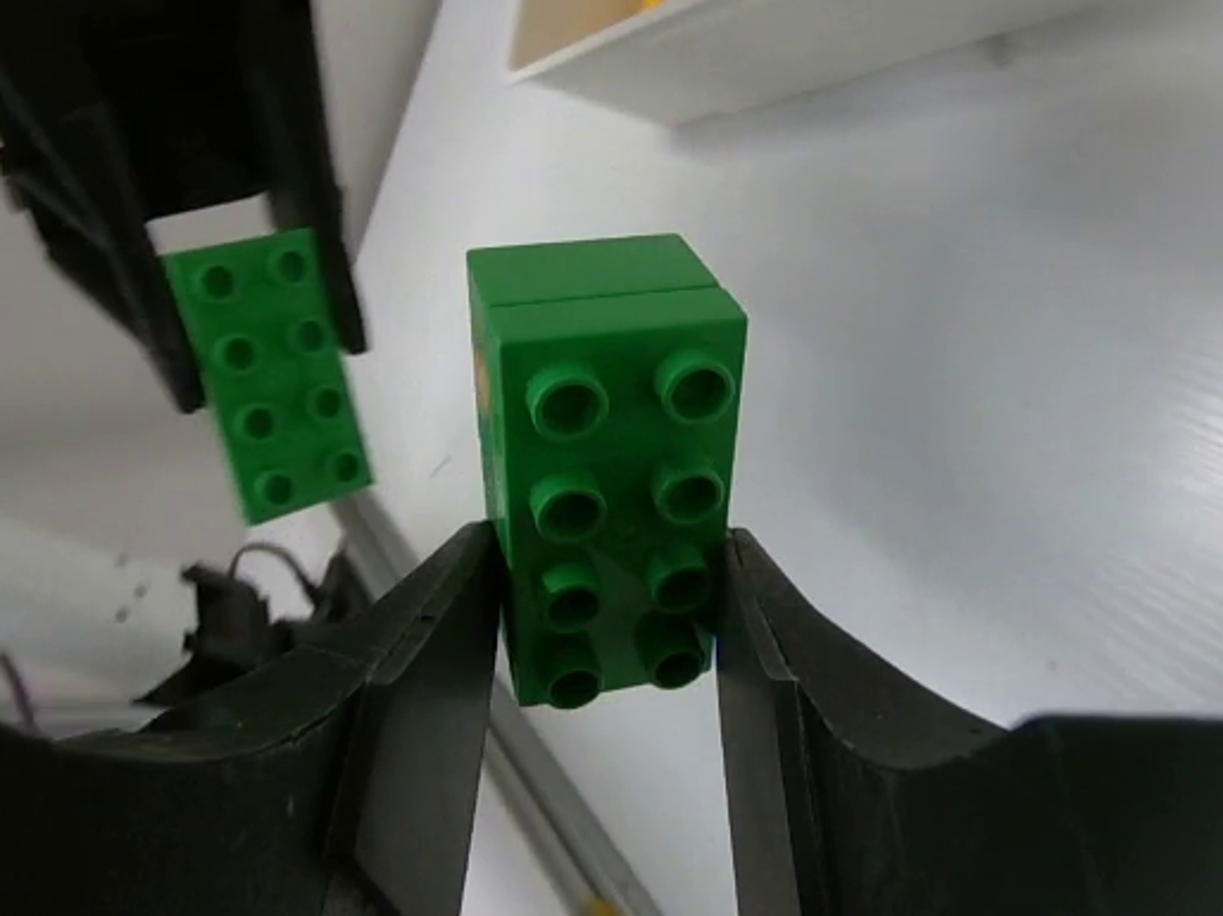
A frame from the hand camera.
Query: Estimate depth: the dark green lego block near (251, 296). A rough figure will do.
Result: ~0.20 meters
Query: how wide would u say the dark green lego block near (251, 296) is
A rough figure will do.
Result: ~0.03 meters
Query: Before I go further, how long is the dark green lego block near (251, 296)? A rough figure will do.
Result: ~0.06 meters
